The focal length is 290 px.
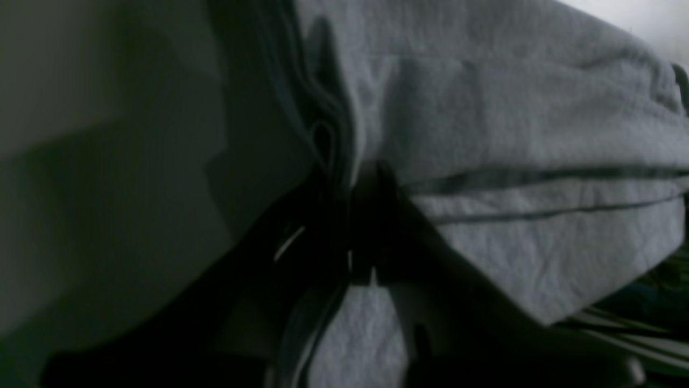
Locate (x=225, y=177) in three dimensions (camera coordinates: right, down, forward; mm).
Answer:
(-45, -7, 105)

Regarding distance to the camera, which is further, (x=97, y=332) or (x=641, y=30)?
(x=641, y=30)

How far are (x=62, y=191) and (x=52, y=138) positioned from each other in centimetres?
1.6

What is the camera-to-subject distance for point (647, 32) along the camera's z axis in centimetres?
23.5

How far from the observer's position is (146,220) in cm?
9.5

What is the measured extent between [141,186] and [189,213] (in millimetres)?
17

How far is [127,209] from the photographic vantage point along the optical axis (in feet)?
0.31

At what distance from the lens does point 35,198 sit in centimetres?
8.3

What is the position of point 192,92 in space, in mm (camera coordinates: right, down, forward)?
(-54, -36, 100)

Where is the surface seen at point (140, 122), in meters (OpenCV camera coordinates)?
(-0.068, -0.024, 0.094)

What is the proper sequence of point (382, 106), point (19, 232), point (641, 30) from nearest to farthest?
point (19, 232) < point (382, 106) < point (641, 30)

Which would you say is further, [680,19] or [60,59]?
[680,19]

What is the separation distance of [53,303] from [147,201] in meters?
0.04

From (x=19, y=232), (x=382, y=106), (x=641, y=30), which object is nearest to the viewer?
(x=19, y=232)

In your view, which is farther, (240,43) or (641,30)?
(641,30)

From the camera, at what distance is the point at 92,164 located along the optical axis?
0.09 meters

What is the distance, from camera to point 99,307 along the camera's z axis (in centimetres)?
9.0

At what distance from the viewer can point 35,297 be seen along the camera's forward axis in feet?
0.27

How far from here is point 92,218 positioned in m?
0.09

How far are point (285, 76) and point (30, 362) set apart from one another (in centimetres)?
11.7

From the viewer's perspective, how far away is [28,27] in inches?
3.21

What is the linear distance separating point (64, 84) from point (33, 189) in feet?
0.11

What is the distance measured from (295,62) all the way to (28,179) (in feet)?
0.29
